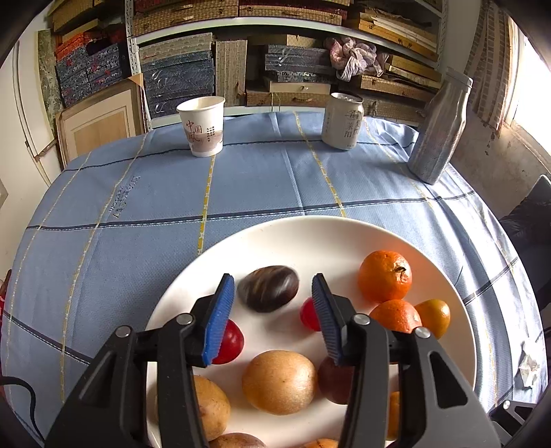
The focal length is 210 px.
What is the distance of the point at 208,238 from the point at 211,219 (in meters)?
0.026

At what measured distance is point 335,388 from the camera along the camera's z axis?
9.3 centimetres

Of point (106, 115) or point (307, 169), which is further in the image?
point (106, 115)

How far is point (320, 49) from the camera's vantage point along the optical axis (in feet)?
2.710

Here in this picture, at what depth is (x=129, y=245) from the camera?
19.3 cm

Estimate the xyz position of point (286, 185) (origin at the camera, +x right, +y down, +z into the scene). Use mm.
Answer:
(18, -53, 265)

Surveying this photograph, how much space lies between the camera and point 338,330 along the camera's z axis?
72 millimetres

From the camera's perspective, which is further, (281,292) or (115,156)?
(115,156)

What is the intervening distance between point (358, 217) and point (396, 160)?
0.649 feet

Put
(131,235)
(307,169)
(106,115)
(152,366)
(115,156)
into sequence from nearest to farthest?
(152,366) < (131,235) < (307,169) < (115,156) < (106,115)

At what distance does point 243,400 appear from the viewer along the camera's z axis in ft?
0.347

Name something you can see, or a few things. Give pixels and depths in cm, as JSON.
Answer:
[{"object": "cherry tomato", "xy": [308, 314], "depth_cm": 13.3}, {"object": "worktop", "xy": [275, 186], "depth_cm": 26.2}, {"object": "white plate", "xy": [310, 234], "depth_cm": 17.8}, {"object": "dark wrinkled fruit", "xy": [269, 287], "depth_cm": 14.1}]

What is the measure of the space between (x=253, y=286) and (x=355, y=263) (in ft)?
0.311

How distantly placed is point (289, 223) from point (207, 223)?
94 millimetres

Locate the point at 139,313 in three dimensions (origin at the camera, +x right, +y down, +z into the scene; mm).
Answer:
(-117, 76, 149)

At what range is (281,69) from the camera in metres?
0.884

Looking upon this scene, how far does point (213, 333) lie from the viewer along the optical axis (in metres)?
0.078

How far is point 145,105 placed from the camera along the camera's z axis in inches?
33.23
